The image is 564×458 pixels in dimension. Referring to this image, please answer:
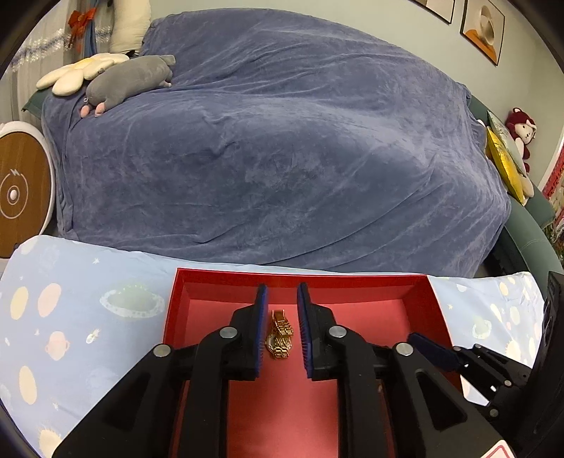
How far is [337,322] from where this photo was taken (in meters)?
0.195

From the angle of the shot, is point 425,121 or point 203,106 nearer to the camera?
point 203,106

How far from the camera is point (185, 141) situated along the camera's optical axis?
53.5cm

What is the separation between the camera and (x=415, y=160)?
60.5 centimetres

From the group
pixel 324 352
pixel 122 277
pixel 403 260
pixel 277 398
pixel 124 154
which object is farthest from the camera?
pixel 403 260

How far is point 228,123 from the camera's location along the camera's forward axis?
53.9cm

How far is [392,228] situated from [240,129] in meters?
0.577

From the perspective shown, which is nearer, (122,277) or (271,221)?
(122,277)

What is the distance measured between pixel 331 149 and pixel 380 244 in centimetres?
36.4

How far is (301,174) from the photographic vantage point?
0.601 meters

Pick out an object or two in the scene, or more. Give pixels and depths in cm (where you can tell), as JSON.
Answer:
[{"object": "gold watch", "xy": [280, 336], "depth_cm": 16.8}, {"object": "grey plush toy", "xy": [130, 79], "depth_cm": 51.3}, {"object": "blue blanket", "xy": [282, 141], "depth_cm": 55.5}, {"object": "blue cloth", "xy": [71, 317]}, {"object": "red open box", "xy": [183, 282], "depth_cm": 16.6}]

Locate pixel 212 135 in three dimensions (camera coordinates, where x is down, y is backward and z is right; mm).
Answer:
(-280, -538, -197)

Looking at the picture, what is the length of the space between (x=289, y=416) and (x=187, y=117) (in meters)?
0.687

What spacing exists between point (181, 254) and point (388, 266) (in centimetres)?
76.5

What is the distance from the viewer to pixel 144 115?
1.640ft

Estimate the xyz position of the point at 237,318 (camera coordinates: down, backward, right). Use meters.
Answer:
(0.035, -0.088, -0.019)

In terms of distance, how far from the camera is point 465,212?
0.663m

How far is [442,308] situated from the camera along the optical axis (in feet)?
0.714
